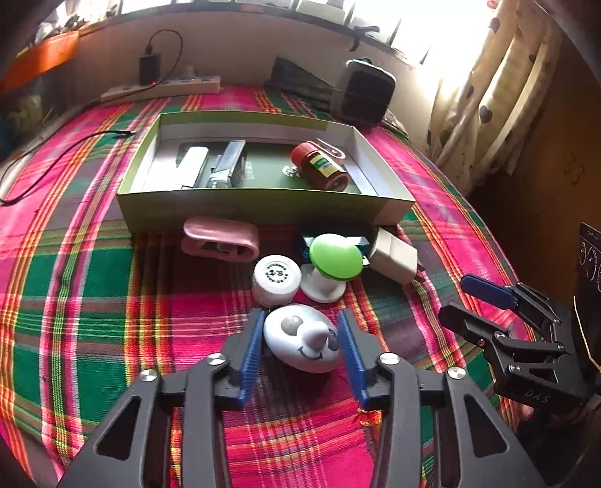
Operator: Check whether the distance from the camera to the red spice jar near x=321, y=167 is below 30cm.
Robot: Yes.
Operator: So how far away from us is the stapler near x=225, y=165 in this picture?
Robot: Around 15.8cm.
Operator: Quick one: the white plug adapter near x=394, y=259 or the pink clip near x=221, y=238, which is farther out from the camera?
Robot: The white plug adapter, by depth.
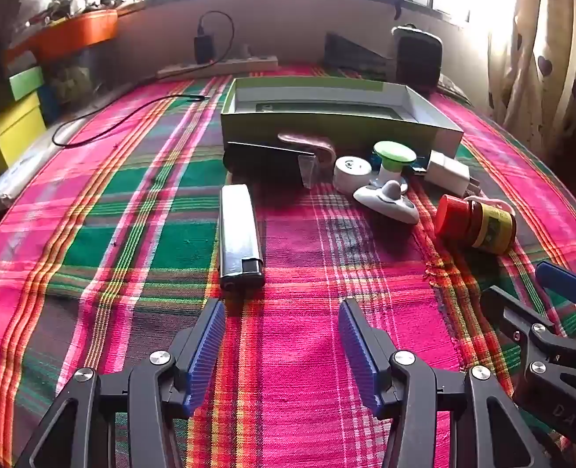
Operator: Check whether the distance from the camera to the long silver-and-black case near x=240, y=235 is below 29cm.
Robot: Yes.
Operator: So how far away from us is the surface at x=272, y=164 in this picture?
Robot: Around 18.1cm.
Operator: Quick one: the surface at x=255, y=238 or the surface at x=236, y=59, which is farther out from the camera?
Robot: The surface at x=236, y=59, by depth.
